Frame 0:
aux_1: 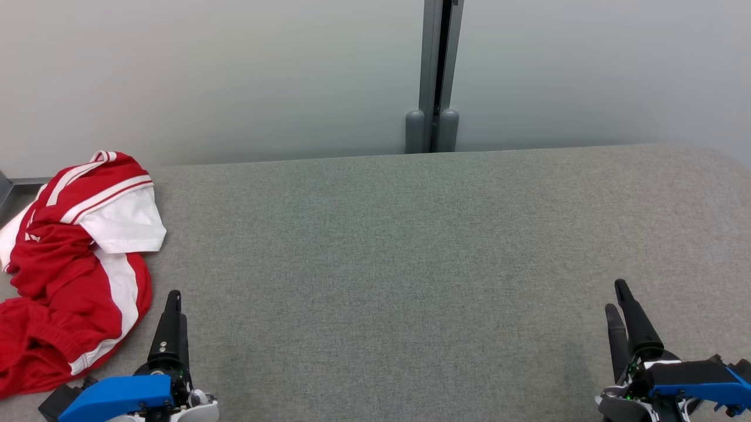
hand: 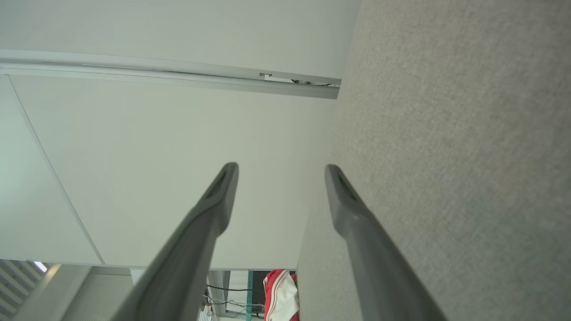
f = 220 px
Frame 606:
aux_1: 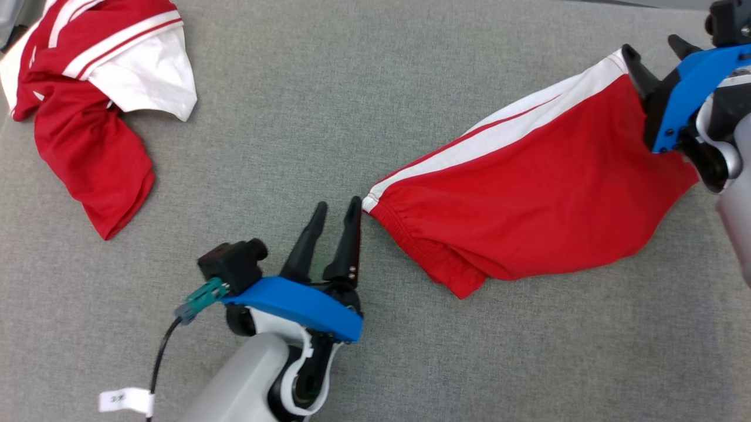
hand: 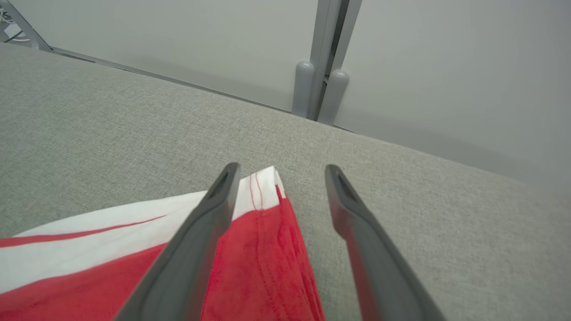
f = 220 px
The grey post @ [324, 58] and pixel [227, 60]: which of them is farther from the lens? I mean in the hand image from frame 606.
Pixel [227, 60].
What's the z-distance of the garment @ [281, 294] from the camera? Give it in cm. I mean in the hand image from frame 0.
Around 59.1 centimeters.
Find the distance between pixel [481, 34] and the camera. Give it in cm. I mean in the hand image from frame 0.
Around 11.8 centimeters.
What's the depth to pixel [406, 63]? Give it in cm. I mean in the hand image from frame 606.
Around 36.7 centimeters.
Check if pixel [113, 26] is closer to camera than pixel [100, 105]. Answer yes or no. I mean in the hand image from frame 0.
Yes.
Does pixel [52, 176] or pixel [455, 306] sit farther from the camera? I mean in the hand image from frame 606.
Pixel [52, 176].
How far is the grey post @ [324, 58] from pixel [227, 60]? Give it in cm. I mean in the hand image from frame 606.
Around 21.0 centimeters.
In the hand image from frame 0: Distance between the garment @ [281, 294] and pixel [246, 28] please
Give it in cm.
Around 72.1 centimeters.
